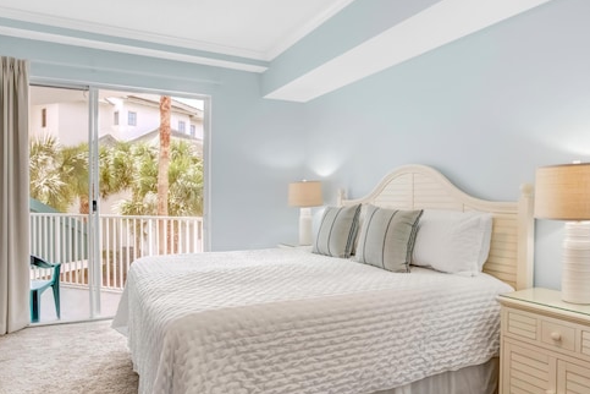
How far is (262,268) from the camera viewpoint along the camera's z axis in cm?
266

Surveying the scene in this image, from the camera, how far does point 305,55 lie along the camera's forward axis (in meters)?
3.75

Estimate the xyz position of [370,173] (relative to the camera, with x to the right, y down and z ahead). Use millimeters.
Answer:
(698, -219, 3888)

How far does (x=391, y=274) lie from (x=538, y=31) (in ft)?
5.46

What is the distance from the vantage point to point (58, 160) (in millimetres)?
3965

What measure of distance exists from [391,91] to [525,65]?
3.95 feet

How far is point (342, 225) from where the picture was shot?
3.28m

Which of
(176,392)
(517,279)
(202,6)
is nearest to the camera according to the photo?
(176,392)

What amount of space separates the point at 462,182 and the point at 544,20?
1092mm

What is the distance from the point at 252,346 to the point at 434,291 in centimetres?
104

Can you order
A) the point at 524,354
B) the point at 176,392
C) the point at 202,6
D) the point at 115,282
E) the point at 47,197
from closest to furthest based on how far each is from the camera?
the point at 176,392, the point at 524,354, the point at 202,6, the point at 47,197, the point at 115,282

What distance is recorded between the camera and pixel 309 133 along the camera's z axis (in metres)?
4.85

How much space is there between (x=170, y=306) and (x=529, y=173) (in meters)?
2.18

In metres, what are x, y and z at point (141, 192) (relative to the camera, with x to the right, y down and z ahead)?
(-1.80, -0.05, 4.83)

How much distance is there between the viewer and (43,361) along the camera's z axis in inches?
114

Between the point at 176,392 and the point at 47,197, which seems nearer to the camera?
the point at 176,392

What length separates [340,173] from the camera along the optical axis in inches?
170

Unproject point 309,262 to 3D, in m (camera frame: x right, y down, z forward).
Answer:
(0.10, 0.46, 2.97)

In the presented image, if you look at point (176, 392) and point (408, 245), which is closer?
point (176, 392)

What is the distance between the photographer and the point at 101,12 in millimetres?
3365

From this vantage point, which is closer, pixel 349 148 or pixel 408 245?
pixel 408 245

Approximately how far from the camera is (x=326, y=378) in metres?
1.80

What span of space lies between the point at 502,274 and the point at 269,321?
1.67m
